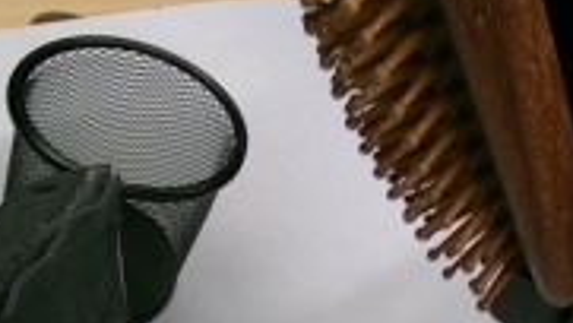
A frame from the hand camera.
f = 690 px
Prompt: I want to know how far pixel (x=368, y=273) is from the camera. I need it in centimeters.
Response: about 39.6 centimeters

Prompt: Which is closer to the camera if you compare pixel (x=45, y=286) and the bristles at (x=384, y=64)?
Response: pixel (x=45, y=286)

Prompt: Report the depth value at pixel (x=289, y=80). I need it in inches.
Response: about 20.0 inches

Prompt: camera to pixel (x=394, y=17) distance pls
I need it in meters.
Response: about 0.117 meters

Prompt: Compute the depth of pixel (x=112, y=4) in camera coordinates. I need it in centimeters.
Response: about 52.9 centimeters

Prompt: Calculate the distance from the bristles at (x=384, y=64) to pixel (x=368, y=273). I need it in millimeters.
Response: about 290 millimeters

